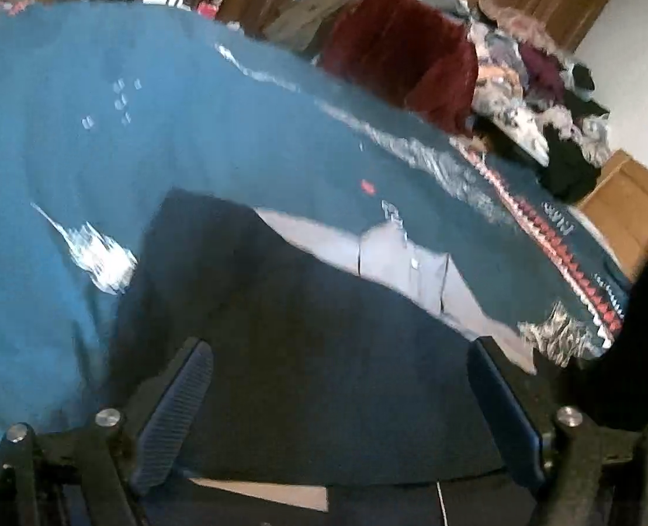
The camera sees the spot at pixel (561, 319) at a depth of 0.504 metres.
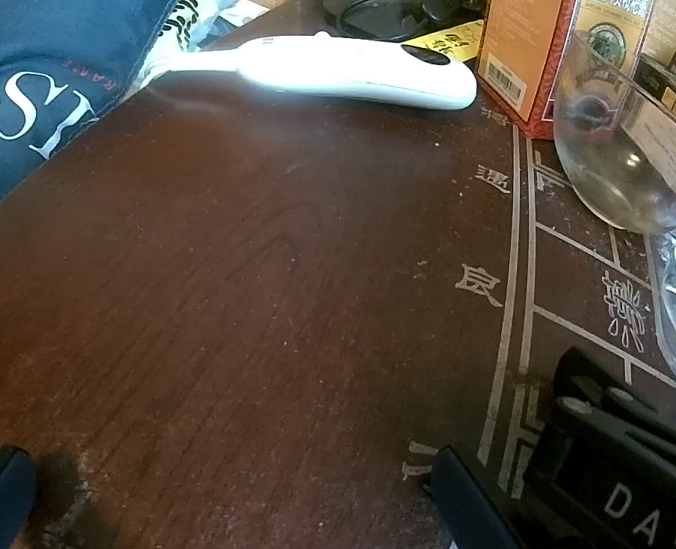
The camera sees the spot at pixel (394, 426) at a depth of 0.128 metres.
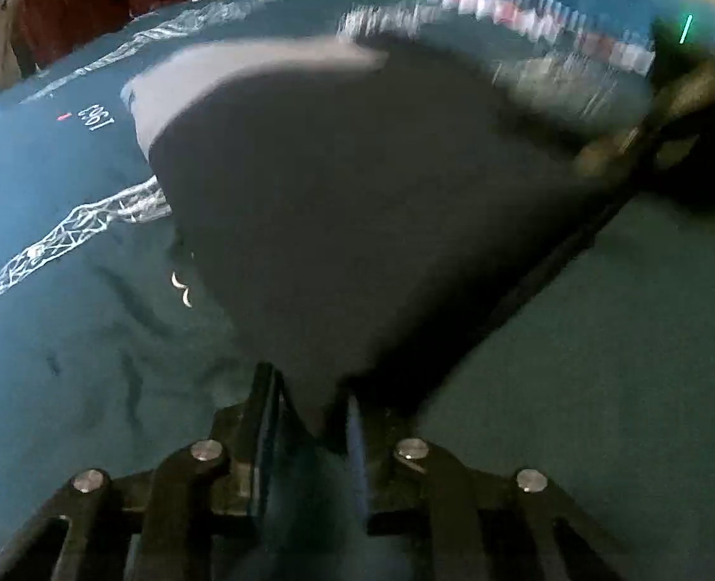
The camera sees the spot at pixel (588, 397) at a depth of 0.140 metres.
